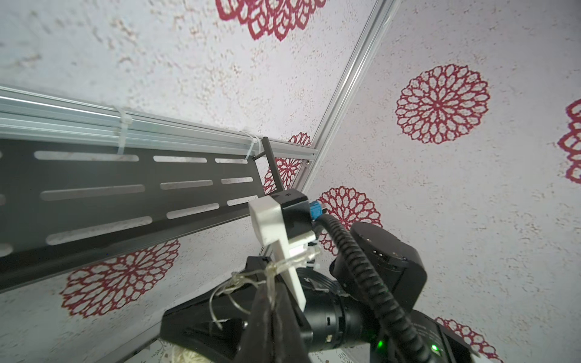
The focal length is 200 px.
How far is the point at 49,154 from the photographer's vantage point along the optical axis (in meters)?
0.167

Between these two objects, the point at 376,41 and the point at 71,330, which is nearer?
the point at 71,330

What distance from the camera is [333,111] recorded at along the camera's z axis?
1.903ft

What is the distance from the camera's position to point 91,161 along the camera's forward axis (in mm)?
186

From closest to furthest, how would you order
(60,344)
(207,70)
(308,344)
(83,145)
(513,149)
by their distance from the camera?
(308,344) < (83,145) < (207,70) < (60,344) < (513,149)

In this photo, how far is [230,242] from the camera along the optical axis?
1.787ft

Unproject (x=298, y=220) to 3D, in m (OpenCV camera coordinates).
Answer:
(0.017, 0.029, 0.153)

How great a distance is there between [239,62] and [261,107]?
9.3cm

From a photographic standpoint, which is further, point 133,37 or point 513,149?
point 513,149

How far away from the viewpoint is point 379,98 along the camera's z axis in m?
0.538

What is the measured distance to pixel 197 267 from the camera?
0.490 m

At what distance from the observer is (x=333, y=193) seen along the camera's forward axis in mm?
627

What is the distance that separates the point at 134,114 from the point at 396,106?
22.04 inches

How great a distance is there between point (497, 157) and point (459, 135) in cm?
7.8

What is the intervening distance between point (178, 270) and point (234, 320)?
0.331m

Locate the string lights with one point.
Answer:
(272, 269)

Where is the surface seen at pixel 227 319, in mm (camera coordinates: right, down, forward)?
(-40, 107, 166)

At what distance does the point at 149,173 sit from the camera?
22.4 centimetres
